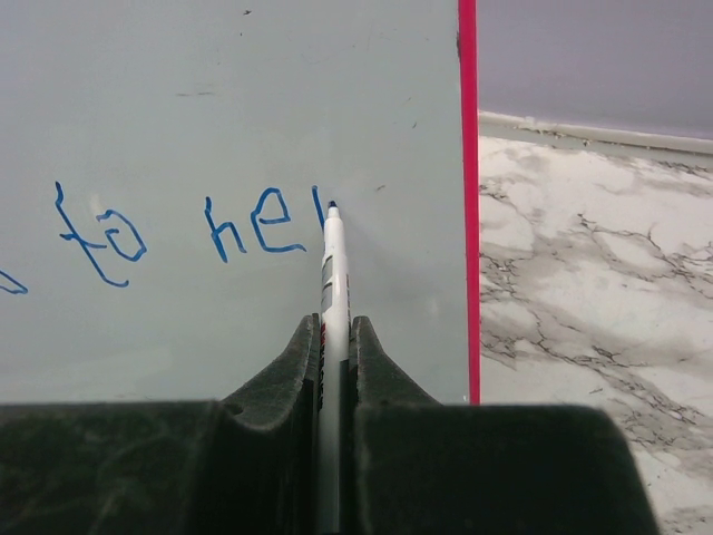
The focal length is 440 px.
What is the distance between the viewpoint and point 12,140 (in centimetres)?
18.0

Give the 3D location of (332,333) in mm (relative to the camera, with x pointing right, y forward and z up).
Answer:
(-8, 129, -19)

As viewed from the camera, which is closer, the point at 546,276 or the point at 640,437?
the point at 640,437

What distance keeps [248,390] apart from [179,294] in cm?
15.0

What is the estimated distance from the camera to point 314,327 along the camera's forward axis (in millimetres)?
134

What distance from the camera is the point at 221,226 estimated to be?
19.6cm

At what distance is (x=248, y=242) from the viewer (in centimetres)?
19.9

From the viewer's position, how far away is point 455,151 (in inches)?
6.72

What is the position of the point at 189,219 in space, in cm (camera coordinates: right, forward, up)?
(-7.6, 19.5, 2.3)

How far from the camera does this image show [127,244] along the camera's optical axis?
0.673 feet

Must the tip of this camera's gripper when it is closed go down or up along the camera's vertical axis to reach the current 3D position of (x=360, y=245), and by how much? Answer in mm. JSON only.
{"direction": "up", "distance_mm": 31}

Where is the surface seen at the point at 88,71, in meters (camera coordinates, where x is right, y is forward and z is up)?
(-0.102, 0.162, 0.075)

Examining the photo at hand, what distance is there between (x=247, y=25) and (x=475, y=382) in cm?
20.1

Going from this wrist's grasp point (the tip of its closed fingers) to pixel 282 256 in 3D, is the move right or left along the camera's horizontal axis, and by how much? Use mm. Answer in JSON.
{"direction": "left", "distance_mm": 30}

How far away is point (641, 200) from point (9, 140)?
0.42 meters

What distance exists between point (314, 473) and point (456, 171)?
12.6cm

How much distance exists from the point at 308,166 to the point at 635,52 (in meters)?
0.34

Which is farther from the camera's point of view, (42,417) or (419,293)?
(419,293)

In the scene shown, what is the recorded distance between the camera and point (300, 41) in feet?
0.50

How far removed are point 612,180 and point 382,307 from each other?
28.3 cm

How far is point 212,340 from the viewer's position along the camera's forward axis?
236 mm

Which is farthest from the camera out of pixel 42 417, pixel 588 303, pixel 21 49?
pixel 588 303

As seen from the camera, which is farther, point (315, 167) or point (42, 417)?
point (315, 167)

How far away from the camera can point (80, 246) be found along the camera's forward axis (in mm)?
208

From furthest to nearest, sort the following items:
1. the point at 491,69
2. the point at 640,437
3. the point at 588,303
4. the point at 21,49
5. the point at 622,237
1. the point at 491,69
2. the point at 622,237
3. the point at 588,303
4. the point at 640,437
5. the point at 21,49

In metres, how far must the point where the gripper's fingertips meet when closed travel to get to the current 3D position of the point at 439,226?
0.07

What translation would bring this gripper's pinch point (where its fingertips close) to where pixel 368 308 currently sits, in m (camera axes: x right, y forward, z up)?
(0.010, 0.067, 0.001)
